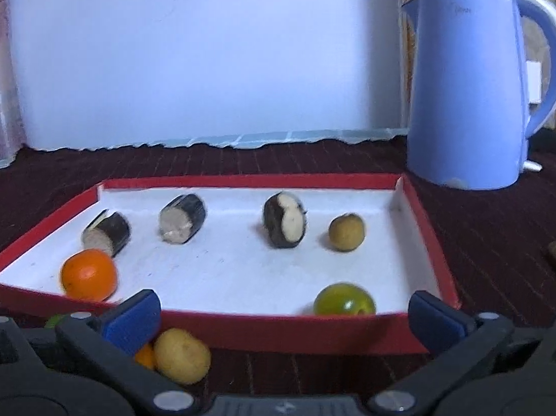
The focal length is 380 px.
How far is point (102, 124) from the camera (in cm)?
100.4
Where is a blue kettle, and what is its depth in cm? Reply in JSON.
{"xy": [479, 87], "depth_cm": 35.4}
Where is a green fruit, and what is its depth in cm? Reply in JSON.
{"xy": [345, 299], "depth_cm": 18.7}
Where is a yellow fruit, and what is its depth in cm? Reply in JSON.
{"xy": [182, 356], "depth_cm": 17.0}
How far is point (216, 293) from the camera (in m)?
0.246
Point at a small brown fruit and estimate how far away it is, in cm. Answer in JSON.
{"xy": [346, 232], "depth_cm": 27.7}
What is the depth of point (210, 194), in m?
0.362
